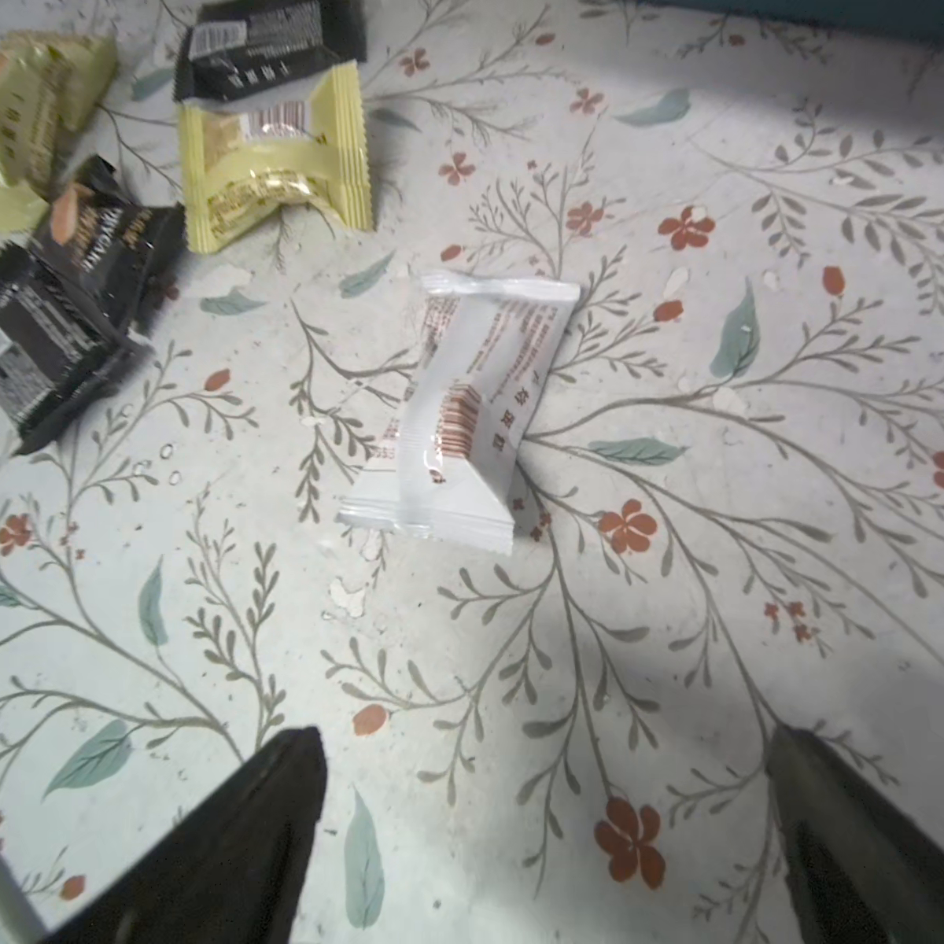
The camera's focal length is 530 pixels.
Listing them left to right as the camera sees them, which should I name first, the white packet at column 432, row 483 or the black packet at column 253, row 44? the black packet
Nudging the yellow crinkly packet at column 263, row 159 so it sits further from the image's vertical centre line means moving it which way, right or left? left
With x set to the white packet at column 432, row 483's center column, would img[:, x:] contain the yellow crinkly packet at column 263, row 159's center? no
